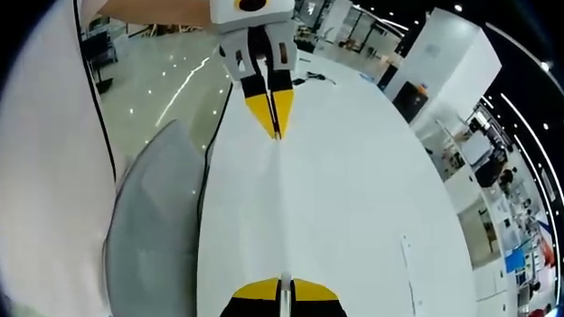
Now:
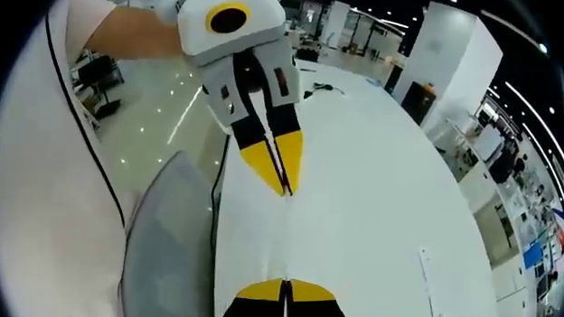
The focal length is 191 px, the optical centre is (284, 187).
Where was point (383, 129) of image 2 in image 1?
[372, 122]
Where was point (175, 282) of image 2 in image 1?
[159, 254]
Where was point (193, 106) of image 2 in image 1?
[185, 88]
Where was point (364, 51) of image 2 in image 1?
[361, 47]
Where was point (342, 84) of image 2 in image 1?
[335, 76]
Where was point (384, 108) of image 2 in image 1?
[375, 103]
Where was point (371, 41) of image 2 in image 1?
[369, 39]
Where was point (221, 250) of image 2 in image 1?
[206, 225]
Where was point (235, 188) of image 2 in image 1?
[223, 165]
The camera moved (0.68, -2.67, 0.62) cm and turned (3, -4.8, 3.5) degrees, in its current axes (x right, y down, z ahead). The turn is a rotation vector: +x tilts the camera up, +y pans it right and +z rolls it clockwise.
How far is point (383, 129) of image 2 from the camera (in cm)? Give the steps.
Same point in image 1: (372, 122)
Lens distortion: too large to triangulate
Estimated depth ≈ 87.0 cm
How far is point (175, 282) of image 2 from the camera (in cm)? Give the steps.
Same point in image 1: (159, 254)
Lens distortion: too large to triangulate
Estimated depth ≈ 27.2 cm
